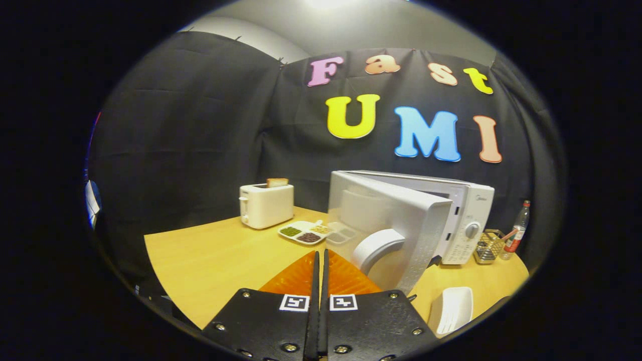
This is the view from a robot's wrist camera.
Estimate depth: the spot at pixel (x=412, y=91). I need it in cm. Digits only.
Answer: 66.0
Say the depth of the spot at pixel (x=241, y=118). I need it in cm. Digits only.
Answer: 87.5
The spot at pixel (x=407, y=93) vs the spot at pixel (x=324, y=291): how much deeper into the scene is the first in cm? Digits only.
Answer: 59.5
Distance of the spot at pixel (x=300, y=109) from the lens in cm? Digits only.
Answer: 95.1
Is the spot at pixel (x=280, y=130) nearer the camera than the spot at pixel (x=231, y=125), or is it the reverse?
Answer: spot at pixel (x=231, y=125)
